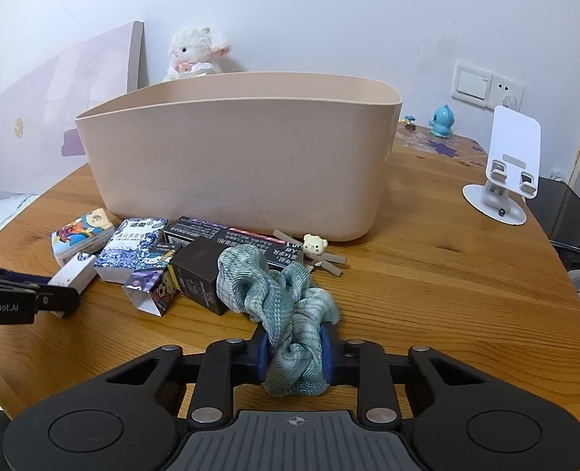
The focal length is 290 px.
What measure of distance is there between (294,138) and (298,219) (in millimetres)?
64

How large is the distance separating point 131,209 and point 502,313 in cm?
32.5

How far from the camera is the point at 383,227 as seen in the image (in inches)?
10.07

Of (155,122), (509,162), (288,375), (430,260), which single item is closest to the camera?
(288,375)

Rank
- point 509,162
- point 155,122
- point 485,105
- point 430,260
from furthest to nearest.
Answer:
point 485,105 → point 509,162 → point 430,260 → point 155,122

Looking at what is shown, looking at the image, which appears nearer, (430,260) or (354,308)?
(354,308)

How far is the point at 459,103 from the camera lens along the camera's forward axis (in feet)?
1.690

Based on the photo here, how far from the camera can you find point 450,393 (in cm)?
5.7

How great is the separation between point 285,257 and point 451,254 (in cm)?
14.5

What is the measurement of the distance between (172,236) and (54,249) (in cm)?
11.9

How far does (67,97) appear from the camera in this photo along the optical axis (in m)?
0.662

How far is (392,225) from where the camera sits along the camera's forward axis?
0.259 meters

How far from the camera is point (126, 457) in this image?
36mm

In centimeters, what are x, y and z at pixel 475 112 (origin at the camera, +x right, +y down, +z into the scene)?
(39.7, -27.7, 51.2)

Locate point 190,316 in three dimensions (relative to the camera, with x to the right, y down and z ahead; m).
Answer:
(-0.063, 0.050, 0.175)

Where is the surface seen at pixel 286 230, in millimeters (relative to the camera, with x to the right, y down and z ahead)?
(-3, -4, 229)

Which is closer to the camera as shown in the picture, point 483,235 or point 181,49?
point 483,235

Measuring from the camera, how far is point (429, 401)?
61mm

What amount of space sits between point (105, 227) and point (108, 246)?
3.6cm

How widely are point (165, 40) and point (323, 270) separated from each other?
2.431ft

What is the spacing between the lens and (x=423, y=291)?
193mm

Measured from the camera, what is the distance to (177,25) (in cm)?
56.4

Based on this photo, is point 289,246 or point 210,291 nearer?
point 210,291
